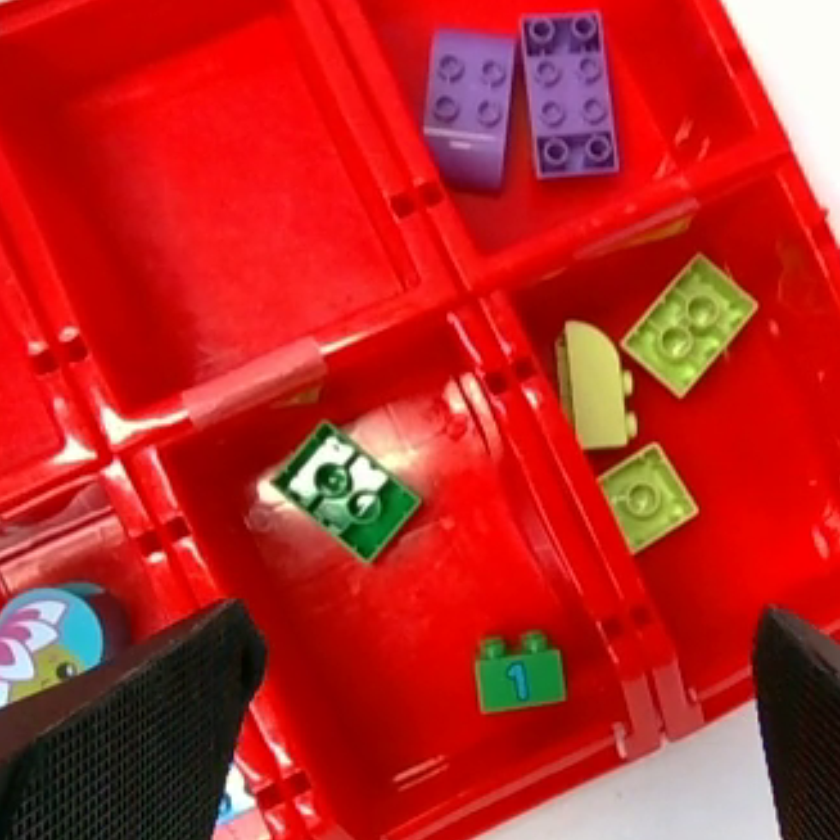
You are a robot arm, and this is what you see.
Prompt: If the photo is rotated 180 degrees, on which side of the green brick @ (x=705, y=309) does the purple brick @ (x=568, y=70) appear, right or left?
Response: right

Prompt: Placing cropped thumbnails of the purple brick @ (x=568, y=70) and the green brick @ (x=705, y=309) side by side in their original left-to-right order, which would be at the left end, the purple brick @ (x=568, y=70) or the green brick @ (x=705, y=309)?
Response: the purple brick

Prompt: Which is safer from a crop that removes the top part of the photo, the purple brick @ (x=568, y=70) or the green brick @ (x=705, y=309)?
Response: the green brick

